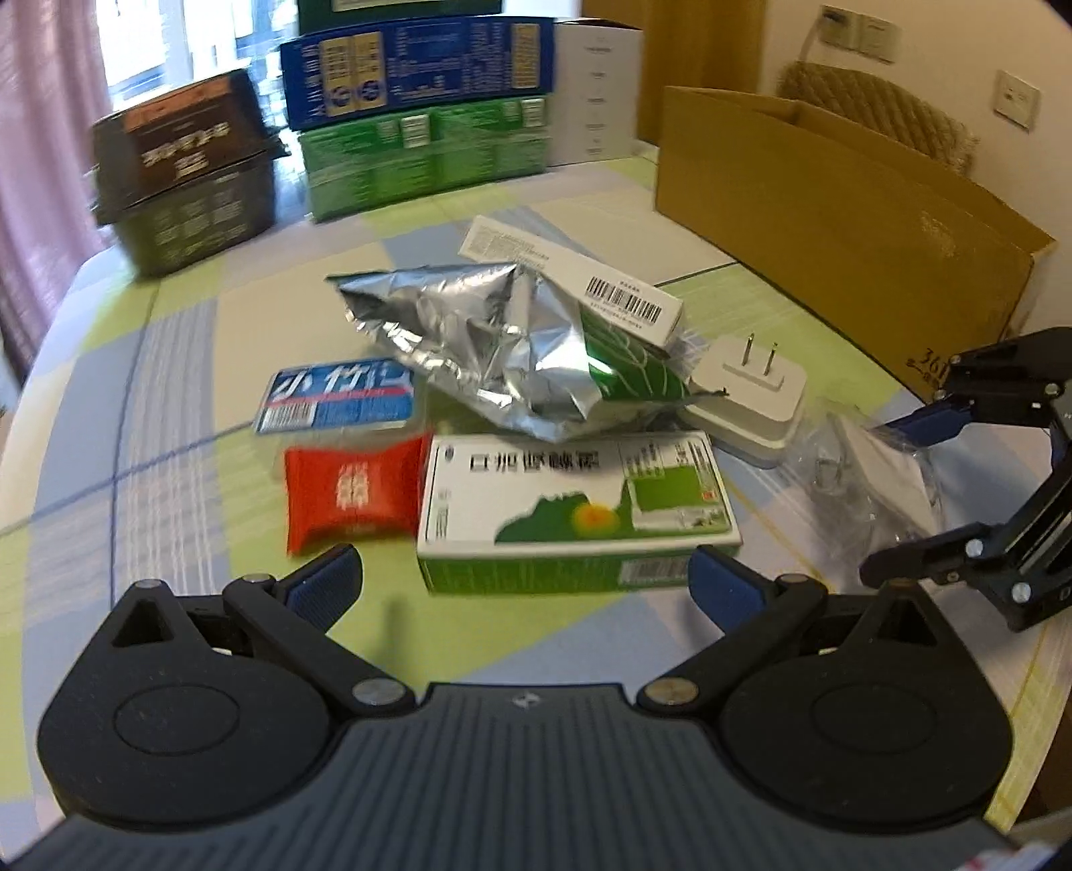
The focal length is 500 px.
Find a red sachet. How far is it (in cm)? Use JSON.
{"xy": [340, 494], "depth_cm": 19.1}
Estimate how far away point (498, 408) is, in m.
0.194
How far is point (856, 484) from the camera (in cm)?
15.5
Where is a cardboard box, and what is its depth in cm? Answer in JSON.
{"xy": [597, 55], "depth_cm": 45.4}
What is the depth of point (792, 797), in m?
0.037
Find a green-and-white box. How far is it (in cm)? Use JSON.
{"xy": [515, 515], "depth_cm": 17.2}
